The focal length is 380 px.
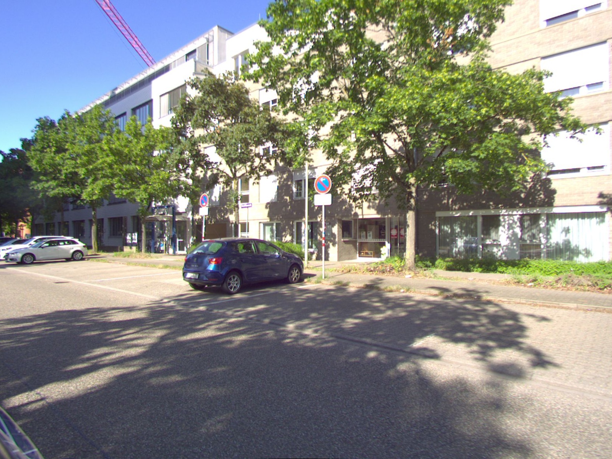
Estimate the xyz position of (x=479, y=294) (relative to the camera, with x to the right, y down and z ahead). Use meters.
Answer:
(3.99, 1.44, 8.82)

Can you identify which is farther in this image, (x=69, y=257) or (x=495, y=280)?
(x=69, y=257)

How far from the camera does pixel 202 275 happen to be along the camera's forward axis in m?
9.59

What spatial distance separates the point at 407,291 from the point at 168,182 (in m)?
19.2

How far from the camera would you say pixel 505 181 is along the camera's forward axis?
10378 millimetres

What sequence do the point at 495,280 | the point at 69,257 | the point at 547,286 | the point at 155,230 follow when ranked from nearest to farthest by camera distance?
the point at 547,286 < the point at 495,280 < the point at 69,257 < the point at 155,230

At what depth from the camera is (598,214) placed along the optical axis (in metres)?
14.0

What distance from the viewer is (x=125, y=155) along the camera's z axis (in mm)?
21929

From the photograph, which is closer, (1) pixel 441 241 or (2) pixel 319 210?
(1) pixel 441 241

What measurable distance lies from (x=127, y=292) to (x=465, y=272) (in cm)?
1071

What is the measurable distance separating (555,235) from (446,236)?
4.23 meters

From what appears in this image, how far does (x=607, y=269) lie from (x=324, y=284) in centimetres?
829

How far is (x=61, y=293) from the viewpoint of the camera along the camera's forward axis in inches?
419

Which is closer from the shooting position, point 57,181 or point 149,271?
point 149,271

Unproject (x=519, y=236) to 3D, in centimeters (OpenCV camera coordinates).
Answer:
(862, 26, 1550)

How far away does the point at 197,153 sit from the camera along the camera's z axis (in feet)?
61.9

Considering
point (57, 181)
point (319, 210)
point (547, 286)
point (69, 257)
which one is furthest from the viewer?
point (57, 181)

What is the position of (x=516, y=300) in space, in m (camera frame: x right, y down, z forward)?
(4.53, 1.47, 8.26)

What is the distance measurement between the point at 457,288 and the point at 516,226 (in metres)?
7.84

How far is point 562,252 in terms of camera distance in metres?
14.8

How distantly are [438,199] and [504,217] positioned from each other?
9.28 ft

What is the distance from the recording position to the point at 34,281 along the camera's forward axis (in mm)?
13938

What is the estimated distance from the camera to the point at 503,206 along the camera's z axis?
619 inches
